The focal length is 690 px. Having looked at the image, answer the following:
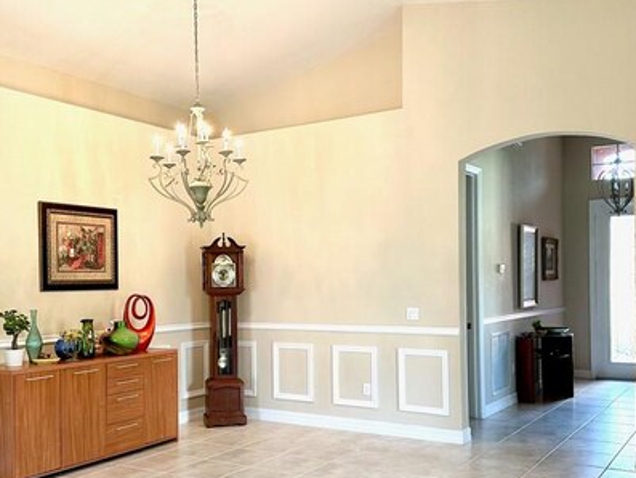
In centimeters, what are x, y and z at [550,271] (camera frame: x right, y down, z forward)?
(305, 44, 923)

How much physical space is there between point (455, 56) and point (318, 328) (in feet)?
8.97

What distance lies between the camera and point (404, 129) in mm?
6219

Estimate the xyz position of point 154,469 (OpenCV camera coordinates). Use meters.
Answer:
(-1.24, 1.75, 5.06)

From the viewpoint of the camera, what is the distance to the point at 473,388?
6.91 metres

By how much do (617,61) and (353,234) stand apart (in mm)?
2550

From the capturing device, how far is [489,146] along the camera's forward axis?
19.3 ft

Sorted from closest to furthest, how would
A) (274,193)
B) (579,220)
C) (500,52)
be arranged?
(500,52), (274,193), (579,220)

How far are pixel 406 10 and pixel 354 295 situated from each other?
8.46ft

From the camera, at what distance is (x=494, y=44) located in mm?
5898

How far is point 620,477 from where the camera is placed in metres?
4.83

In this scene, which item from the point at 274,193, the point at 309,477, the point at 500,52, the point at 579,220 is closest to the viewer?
the point at 309,477

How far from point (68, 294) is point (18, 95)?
5.39 ft

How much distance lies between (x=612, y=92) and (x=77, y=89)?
4473 millimetres

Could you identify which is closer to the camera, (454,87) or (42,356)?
(42,356)

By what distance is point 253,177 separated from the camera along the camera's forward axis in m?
7.03

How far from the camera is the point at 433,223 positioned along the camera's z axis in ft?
19.9

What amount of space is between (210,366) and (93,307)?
147 cm

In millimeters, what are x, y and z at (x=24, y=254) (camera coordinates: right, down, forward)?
(-2322, 119, 5311)

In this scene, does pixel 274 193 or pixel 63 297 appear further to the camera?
pixel 274 193

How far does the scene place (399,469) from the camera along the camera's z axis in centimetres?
505

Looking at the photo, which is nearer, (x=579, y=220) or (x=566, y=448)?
(x=566, y=448)

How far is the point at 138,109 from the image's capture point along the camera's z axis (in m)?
6.82
